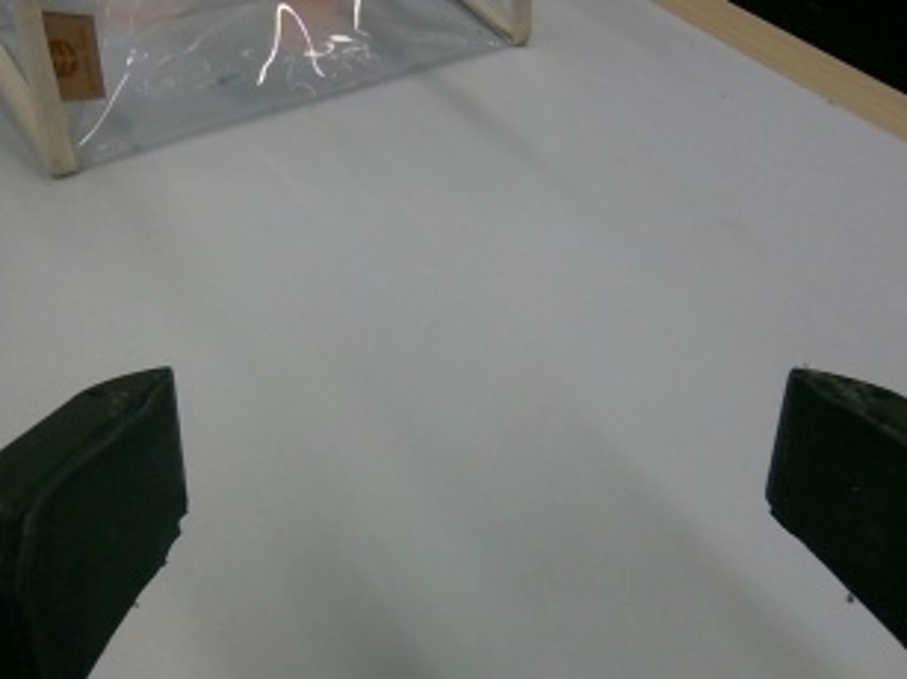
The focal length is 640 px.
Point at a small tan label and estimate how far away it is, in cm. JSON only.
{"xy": [60, 33], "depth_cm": 23.6}
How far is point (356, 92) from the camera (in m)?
0.311
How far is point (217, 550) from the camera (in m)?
0.172
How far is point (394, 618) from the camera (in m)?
0.165
